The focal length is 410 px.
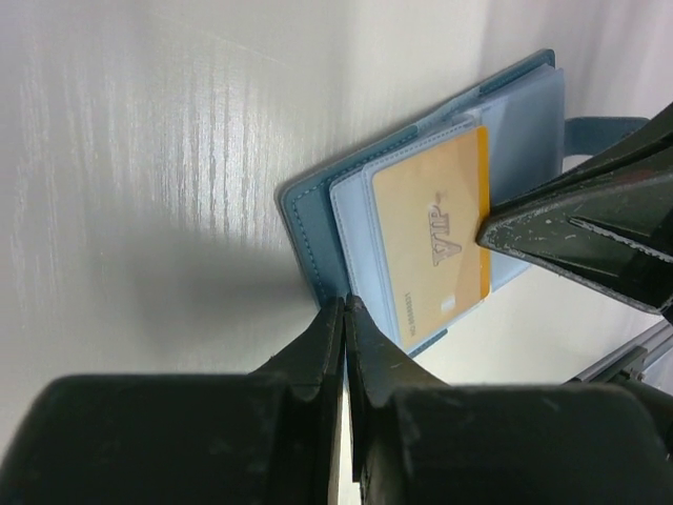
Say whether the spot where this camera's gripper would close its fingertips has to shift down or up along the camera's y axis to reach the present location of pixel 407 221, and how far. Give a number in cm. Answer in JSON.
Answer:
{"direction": "up", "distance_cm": 3.1}

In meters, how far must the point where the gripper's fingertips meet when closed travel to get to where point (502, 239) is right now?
0.077

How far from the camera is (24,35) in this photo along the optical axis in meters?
0.082

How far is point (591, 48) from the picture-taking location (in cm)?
22.0

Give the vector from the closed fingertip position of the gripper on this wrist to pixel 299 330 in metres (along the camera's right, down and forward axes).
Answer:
(-0.017, 0.009, 0.002)

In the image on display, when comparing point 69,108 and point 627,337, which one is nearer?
point 69,108

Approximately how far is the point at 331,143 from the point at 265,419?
114mm

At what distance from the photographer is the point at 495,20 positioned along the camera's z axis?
167 millimetres

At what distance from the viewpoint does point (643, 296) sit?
0.170 m

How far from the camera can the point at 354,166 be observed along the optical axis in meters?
0.137

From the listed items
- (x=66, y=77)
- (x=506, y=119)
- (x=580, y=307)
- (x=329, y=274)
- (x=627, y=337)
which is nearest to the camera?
(x=66, y=77)

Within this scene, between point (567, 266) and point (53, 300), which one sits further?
point (567, 266)

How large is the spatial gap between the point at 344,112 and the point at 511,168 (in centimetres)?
8.8

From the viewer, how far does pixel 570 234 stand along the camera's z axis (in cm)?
17.1

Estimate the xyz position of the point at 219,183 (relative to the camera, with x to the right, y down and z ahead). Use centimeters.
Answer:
(-3.5, -2.0, 11.6)

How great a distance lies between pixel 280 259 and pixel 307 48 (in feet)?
0.214

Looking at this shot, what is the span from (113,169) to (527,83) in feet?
0.529

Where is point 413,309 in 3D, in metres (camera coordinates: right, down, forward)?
(0.030, 0.024, 0.172)

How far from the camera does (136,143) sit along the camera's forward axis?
100mm

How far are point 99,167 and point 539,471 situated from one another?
0.345 feet

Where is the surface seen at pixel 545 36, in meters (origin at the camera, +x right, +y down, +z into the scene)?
(0.096, -0.102, 0.191)

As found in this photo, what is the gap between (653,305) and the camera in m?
0.167

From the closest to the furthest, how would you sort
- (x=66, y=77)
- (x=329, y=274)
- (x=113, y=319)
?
1. (x=66, y=77)
2. (x=113, y=319)
3. (x=329, y=274)

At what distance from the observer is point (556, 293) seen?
29.4 centimetres

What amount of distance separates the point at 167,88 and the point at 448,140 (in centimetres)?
9.6

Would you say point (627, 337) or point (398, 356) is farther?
point (627, 337)

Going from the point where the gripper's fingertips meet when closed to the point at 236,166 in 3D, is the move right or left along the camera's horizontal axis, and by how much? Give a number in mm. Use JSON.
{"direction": "left", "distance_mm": 31}
